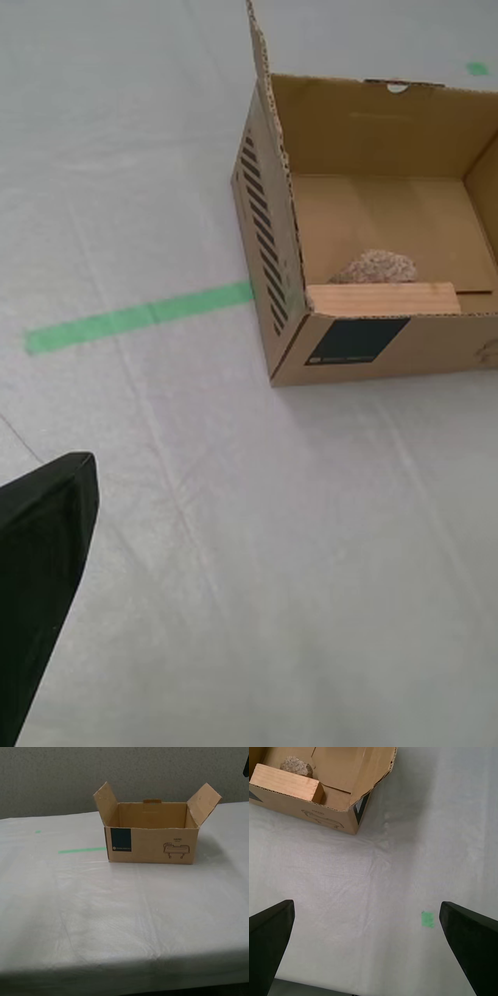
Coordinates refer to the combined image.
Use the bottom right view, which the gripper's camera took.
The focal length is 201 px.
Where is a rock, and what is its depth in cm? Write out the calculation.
Location: (297, 766)
Edges: (283, 761), (312, 770)
Apparent size = √((312 − 283)² + (770 − 761)²) = 30 px
Physical size ≈ 5.1 cm
Distance = focal length × physical size ÷ apparent size = 201 × 5.1 ÷ 30 = 34.2 cm
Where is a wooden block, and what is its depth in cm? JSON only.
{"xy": [287, 784], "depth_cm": 30.3}
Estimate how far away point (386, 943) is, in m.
0.300
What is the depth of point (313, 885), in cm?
32.5
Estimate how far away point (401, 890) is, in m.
0.308
